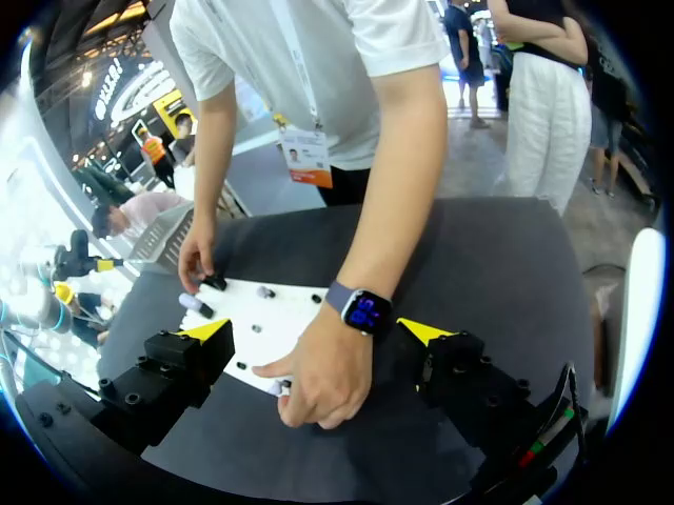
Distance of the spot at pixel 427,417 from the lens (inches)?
About 6.2 inches
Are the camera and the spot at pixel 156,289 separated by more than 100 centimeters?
No
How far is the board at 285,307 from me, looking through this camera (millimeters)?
About 312 millimeters
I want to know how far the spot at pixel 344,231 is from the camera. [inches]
About 14.9 inches
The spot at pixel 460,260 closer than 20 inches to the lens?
Yes
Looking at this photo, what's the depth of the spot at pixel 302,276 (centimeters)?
About 34.8 centimeters
